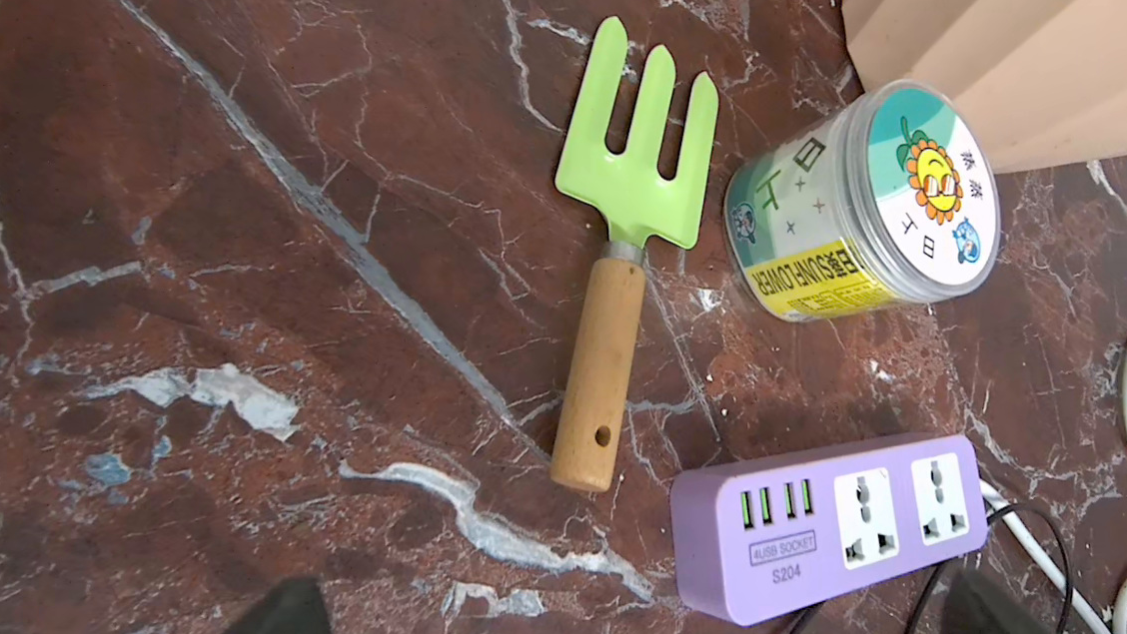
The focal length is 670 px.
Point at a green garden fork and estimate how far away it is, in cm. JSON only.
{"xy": [646, 208], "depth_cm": 29.1}
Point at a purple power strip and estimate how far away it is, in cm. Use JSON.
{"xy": [800, 527], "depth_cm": 26.6}
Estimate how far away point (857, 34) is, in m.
0.38
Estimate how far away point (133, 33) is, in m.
0.21
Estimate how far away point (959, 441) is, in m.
0.33
